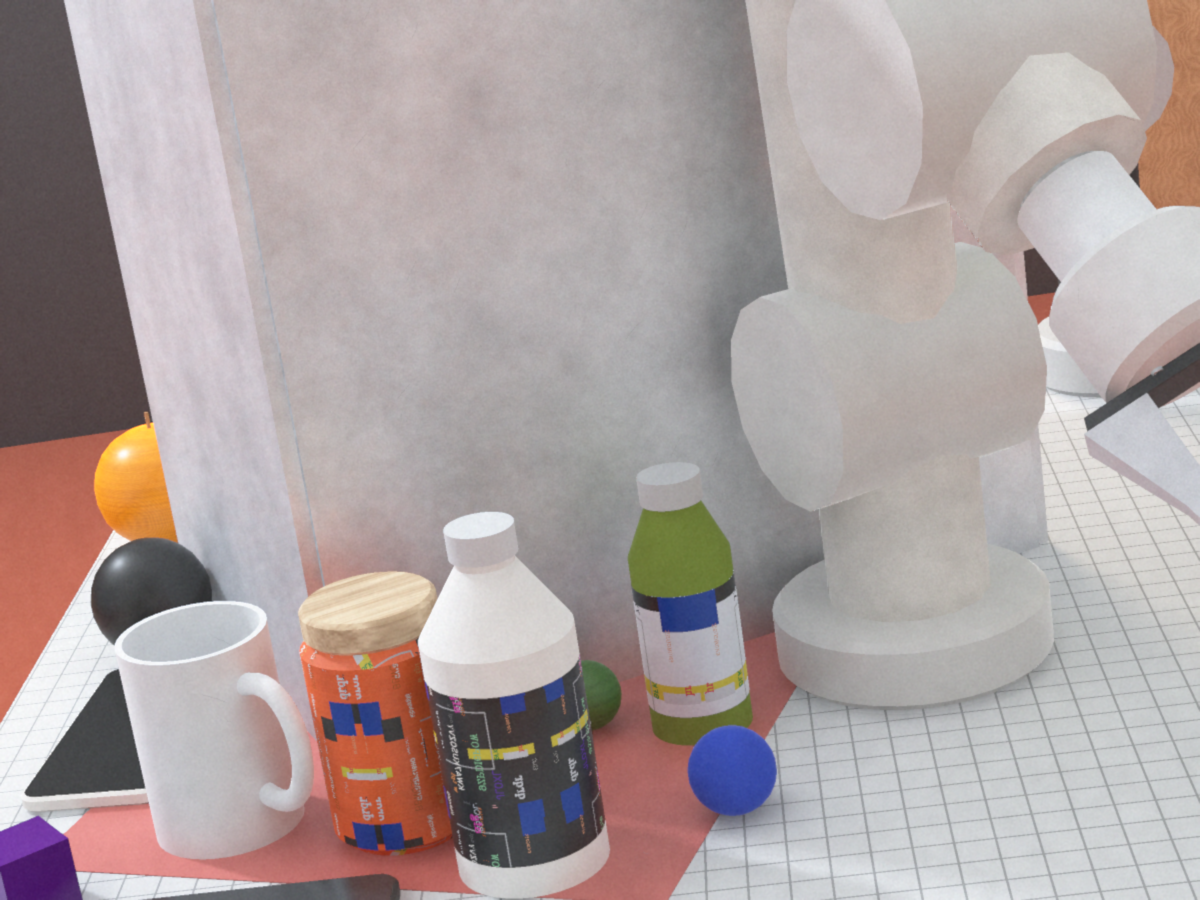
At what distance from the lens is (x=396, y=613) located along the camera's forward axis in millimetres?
1073

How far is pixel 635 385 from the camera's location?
47.73 inches

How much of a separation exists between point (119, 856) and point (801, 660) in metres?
0.34

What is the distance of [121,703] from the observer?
4.242 ft

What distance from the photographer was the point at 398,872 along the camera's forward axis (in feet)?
3.58

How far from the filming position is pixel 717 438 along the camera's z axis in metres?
1.24

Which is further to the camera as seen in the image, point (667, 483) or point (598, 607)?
point (598, 607)

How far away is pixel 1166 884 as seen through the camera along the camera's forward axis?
0.99 meters

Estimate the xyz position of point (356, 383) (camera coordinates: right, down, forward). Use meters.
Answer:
(-0.114, -0.031, 1.151)

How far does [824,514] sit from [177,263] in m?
0.35

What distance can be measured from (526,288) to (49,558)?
290.0cm

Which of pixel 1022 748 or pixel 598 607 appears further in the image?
pixel 598 607

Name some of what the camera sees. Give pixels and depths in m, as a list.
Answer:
- jar (375, 711): 1.077 m
- mug (214, 730): 1.109 m

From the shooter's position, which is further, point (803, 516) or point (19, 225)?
point (19, 225)

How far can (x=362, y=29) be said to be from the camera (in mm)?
1110

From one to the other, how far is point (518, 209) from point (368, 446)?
0.13m

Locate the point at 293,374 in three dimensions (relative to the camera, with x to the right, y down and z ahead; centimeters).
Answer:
(-14.2, -3.5, 113.6)

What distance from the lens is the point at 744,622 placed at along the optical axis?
4.176 feet
